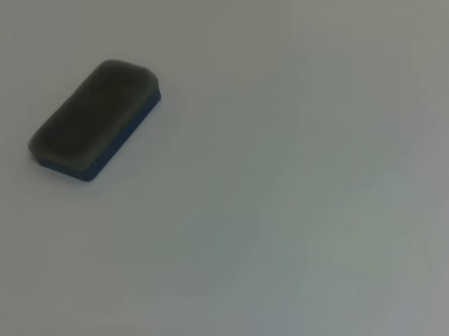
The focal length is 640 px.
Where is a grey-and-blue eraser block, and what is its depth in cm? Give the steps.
Position in the image: (77, 140)
Edges: (53, 169), (142, 67)
Span in pixels = √((142 - 53)² + (169 - 67)²) = 135 px
Actual span ≈ 11.1 cm
Depth = focal length · actual span / span in pixels = 640 · 11.1 / 135 = 52.6 cm
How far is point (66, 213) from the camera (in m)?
0.466
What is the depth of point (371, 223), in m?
0.449
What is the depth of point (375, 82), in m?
0.529
